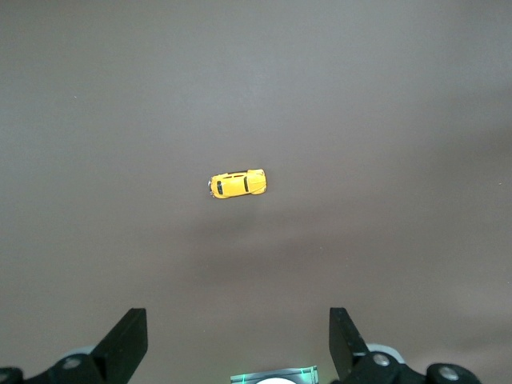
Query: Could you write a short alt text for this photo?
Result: A small yellow toy car sits on a plain grey surface, with dark gripper fingers at the bottom edge.
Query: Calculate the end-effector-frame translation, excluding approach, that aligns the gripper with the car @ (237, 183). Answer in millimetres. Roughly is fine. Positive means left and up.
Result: +30, +48
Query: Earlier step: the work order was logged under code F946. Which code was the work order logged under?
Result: The work order was logged under code F946.
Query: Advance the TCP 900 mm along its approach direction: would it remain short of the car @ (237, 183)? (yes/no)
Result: no
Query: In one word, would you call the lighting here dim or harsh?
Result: Dim
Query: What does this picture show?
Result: It shows a yellow toy car seen from above on a bare greyish surface, with a gripper's two black fingers reaching in from the bottom.
